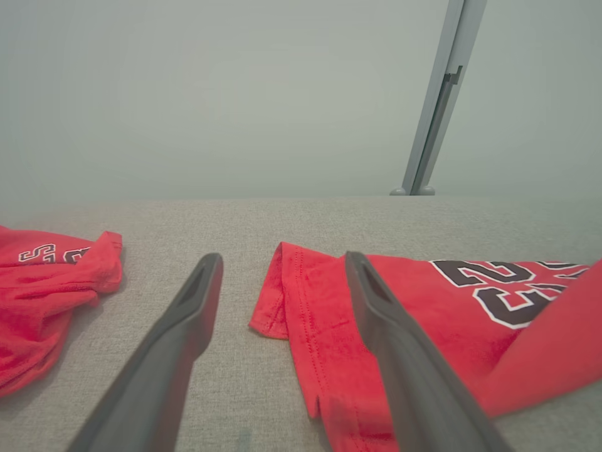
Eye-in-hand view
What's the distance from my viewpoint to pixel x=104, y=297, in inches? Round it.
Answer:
10 in.
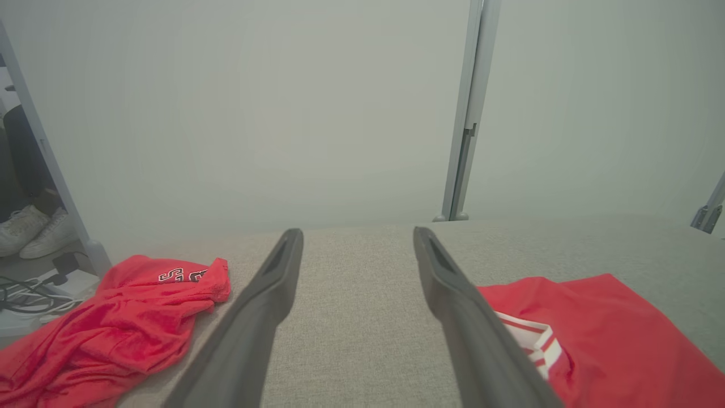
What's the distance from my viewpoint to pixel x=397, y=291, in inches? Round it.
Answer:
13 in.
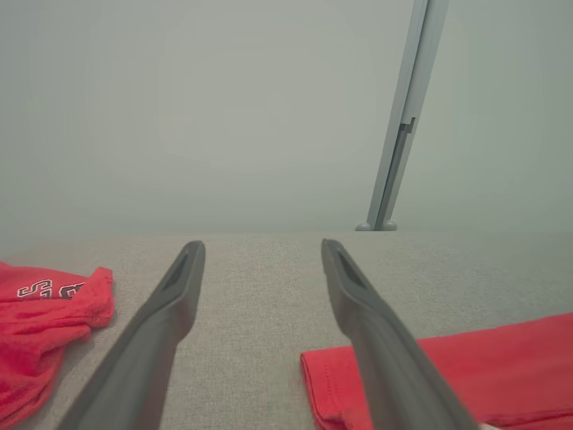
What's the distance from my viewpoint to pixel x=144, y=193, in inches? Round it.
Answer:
25 in.
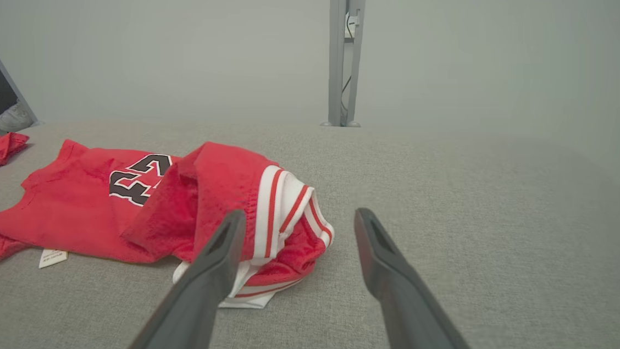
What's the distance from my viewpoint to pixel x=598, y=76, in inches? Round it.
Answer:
24 in.
